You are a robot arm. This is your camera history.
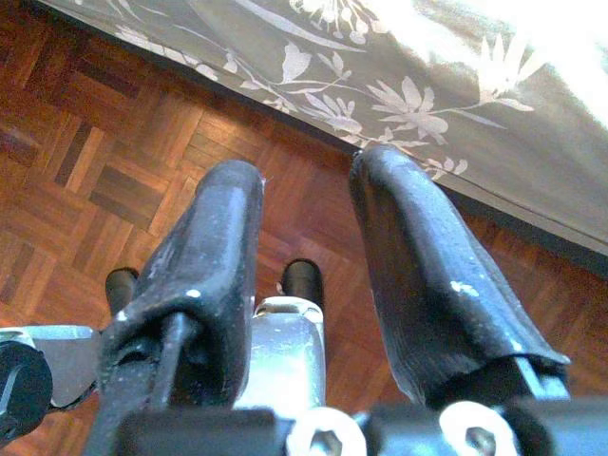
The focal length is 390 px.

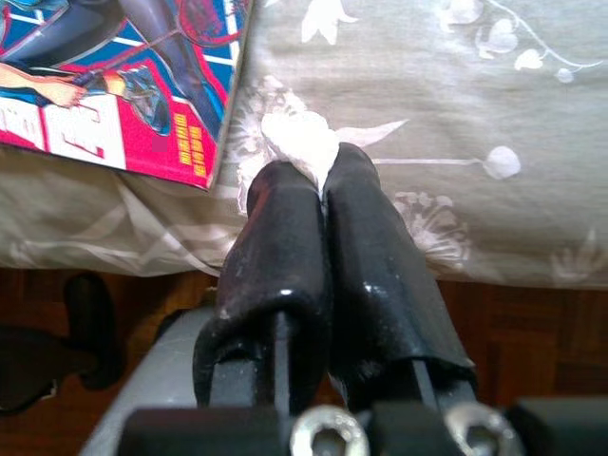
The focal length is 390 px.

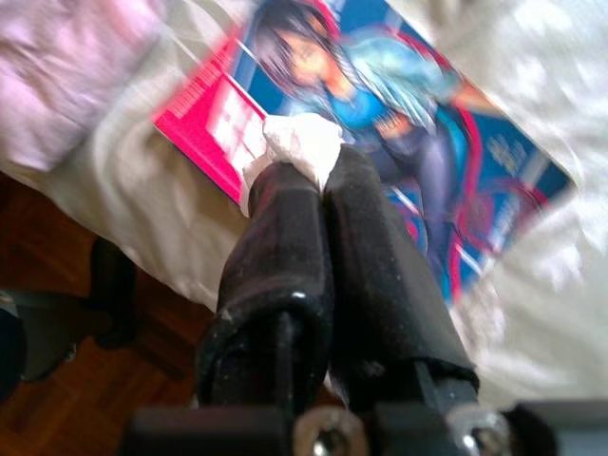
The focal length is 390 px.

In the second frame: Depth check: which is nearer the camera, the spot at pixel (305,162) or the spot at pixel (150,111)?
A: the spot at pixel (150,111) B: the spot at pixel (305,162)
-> B
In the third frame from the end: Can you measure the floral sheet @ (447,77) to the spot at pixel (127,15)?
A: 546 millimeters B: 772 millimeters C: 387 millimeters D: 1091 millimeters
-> C
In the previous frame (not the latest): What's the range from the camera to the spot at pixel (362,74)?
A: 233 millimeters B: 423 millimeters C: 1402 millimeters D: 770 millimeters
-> A
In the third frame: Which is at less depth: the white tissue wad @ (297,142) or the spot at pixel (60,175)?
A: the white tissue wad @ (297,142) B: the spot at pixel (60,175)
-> A
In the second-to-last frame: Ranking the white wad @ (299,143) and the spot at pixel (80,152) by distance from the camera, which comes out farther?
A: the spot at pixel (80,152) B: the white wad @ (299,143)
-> A
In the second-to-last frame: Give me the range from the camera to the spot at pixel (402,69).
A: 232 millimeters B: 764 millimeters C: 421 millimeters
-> A
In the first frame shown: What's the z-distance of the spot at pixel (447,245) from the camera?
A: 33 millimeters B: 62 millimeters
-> B
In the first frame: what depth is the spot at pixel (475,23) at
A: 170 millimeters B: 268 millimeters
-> B
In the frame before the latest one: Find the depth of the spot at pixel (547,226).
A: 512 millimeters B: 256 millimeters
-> B
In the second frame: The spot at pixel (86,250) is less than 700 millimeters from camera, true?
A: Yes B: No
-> A
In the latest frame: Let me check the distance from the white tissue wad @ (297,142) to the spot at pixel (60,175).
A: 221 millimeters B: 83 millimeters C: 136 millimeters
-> A
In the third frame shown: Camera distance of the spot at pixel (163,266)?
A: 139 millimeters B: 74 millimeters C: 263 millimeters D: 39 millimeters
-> C
